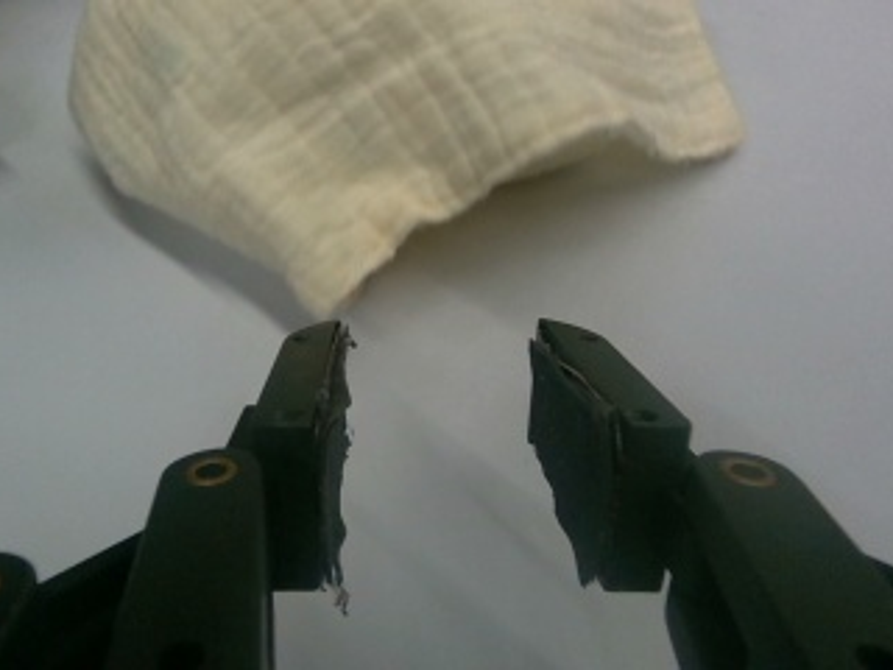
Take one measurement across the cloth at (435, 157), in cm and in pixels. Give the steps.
Real size ~ 18.2 cm
Edges: (99, 157), (710, 157)
Size in the image = 710 - 99 = 611 px
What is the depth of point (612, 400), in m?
0.077
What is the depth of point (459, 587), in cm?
13.0
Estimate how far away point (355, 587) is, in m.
0.132
